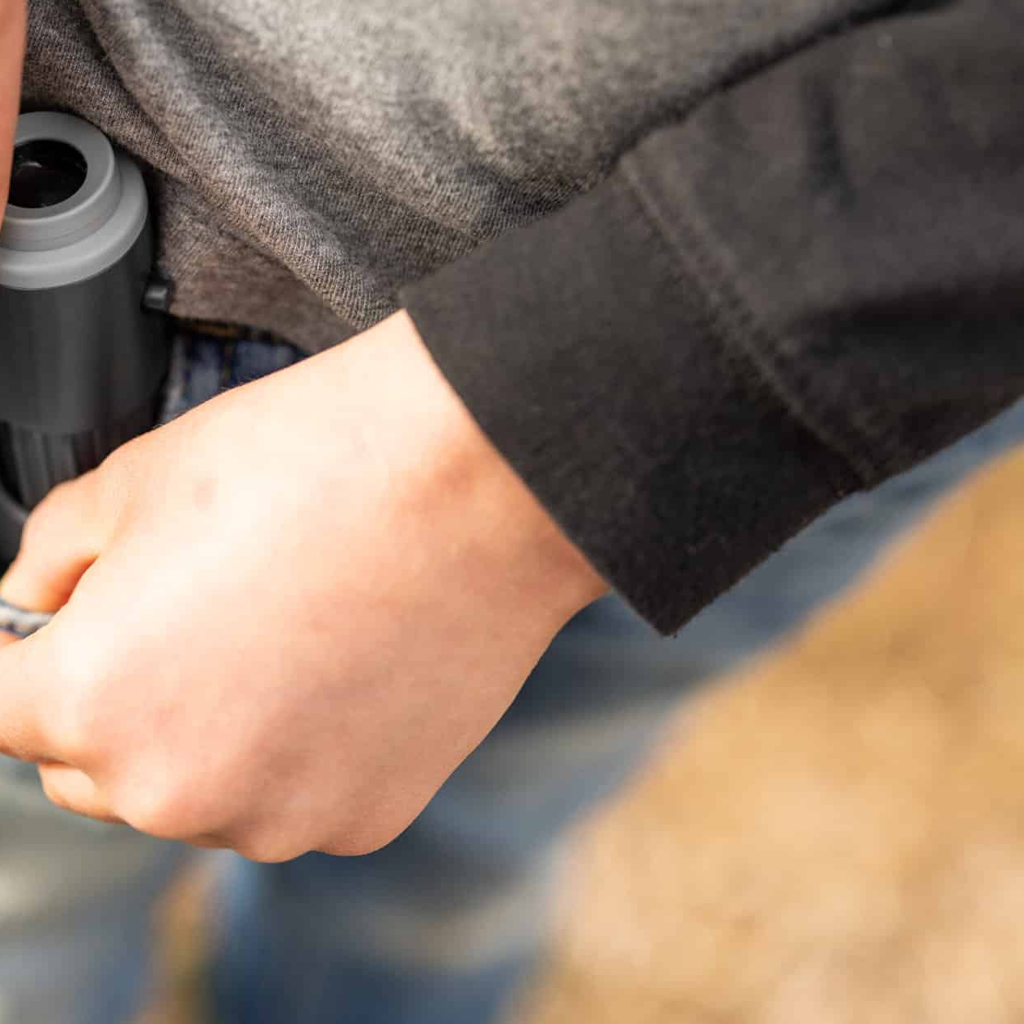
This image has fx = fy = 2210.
The range from the camera to the sleeve cuff is 29.9 cm.
